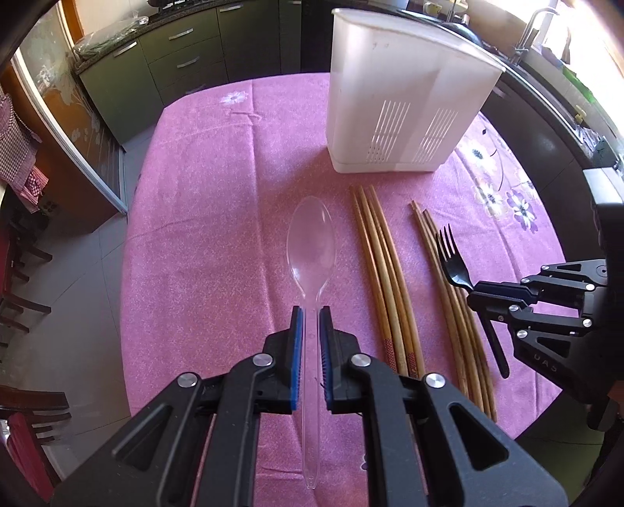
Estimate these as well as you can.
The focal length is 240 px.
Query: Which one is more in the foreground, pixel (309, 372) or pixel (370, 274)?
A: pixel (370, 274) B: pixel (309, 372)
Result: B
Query: Need depth of pixel (393, 302) from the camera.
A: 7 inches B: 12 inches
Result: A
Query: How far is pixel (440, 171) from me, looking through this camera?
A: 6 inches B: 4 inches C: 10 inches
Result: C
Query: depth of pixel (335, 161)
A: 6 inches B: 9 inches C: 14 inches D: 4 inches
Result: B
